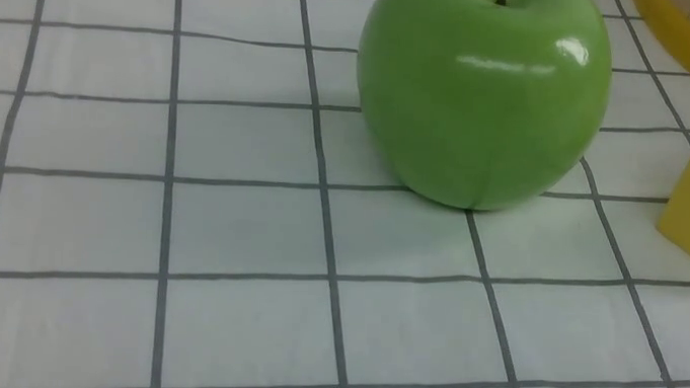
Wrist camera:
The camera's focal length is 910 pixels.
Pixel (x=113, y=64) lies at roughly 33.7 centimeters from the camera.
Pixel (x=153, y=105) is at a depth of 32.3 centimeters.
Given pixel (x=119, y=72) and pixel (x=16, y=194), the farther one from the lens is pixel (x=119, y=72).
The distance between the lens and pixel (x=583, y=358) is 26.5 centimeters.
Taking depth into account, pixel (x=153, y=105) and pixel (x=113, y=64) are 2.7 centimeters apart.
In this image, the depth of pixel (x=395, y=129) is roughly 28.4 centimeters.
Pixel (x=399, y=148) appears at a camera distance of 28.8 centimeters.
